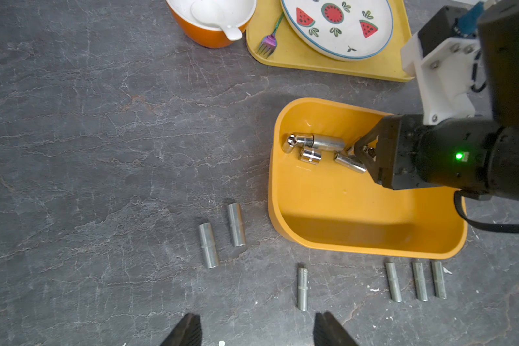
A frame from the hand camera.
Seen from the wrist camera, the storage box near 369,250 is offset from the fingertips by 12.0 centimeters to the right.
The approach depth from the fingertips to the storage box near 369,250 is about 12.1 centimeters.
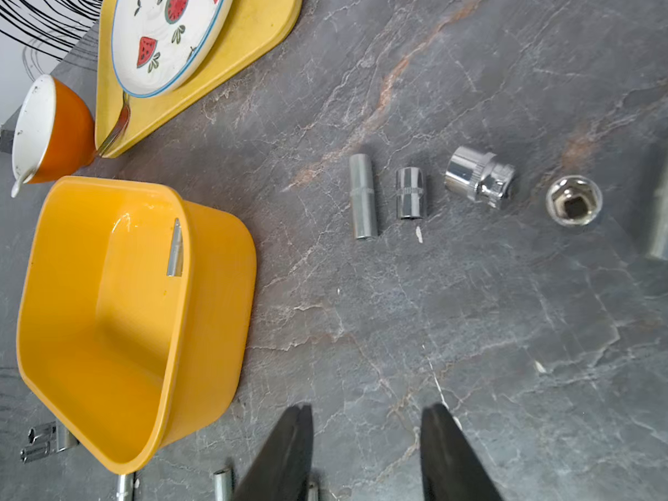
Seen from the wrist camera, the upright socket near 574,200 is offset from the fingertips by 8.2 centimeters to the right.
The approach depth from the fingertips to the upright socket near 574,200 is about 7.2 centimeters.
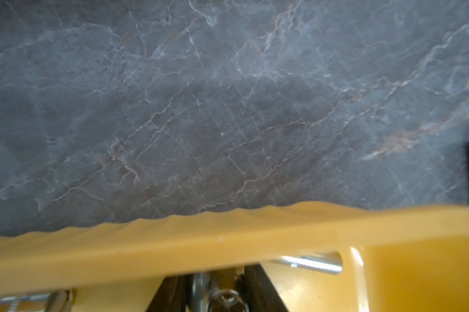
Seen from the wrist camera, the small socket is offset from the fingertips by 0.4 centimeters to the right.
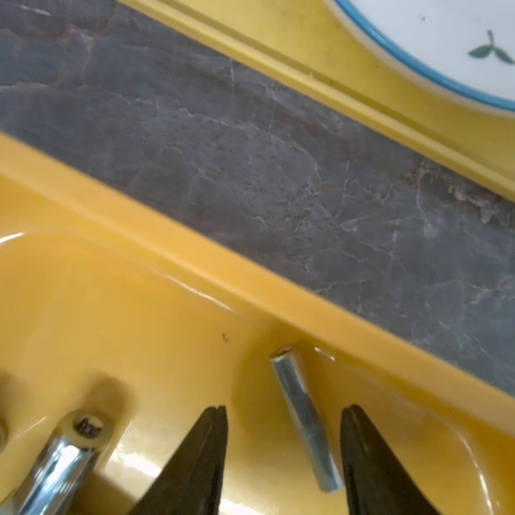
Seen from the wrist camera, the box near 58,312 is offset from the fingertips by 8.2 centimeters to the left.
